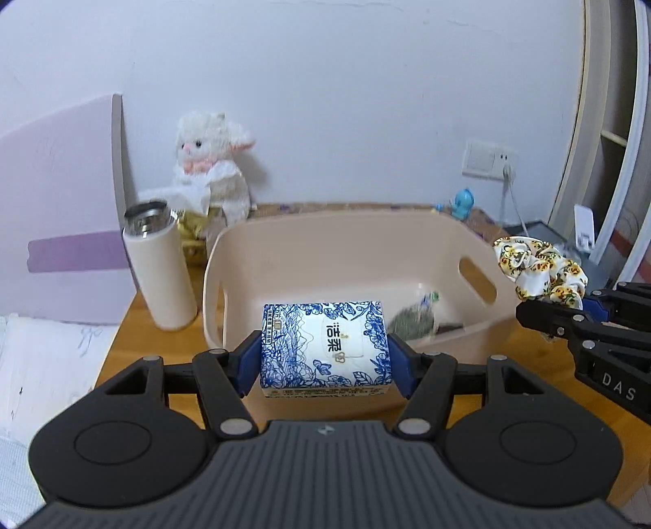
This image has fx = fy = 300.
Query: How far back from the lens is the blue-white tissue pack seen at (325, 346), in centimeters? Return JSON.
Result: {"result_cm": 13.5}
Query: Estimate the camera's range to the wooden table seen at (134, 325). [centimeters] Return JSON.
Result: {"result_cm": 34.6}
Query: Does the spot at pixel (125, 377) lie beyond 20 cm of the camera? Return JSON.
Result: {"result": false}
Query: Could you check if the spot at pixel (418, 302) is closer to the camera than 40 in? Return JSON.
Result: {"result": true}
